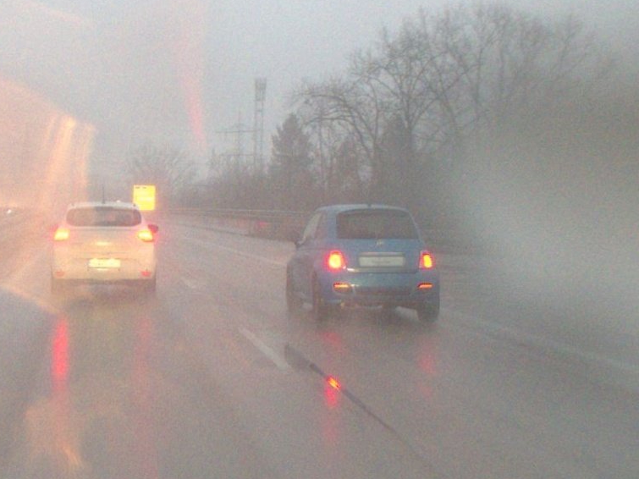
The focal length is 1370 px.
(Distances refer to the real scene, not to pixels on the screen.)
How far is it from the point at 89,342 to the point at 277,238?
507cm

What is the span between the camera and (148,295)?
822 inches

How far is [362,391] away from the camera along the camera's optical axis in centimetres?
1685

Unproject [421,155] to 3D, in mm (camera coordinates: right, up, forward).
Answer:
(1235, 990, 17024)

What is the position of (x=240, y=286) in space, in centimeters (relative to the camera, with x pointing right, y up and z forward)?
(-97, -55, 1688)

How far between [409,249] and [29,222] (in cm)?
650

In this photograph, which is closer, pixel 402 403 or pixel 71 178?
pixel 402 403

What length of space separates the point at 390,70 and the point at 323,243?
217 cm

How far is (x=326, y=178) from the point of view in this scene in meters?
16.9

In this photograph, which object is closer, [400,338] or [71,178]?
[400,338]

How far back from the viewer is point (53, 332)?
20568 mm

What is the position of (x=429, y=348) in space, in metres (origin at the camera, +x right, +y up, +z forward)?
(1.31, -1.25, 16.92)

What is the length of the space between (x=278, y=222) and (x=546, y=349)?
138 inches

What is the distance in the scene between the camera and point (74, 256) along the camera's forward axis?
20.7 meters

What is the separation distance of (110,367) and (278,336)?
4910 mm

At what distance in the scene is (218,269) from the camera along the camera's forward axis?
21.0 m

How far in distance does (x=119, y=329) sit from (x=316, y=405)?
5.00 m

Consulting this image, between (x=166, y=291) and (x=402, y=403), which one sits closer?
(x=402, y=403)

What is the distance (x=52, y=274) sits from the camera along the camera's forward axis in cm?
2059

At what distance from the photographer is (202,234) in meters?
21.0

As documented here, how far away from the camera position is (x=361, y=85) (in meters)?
16.8
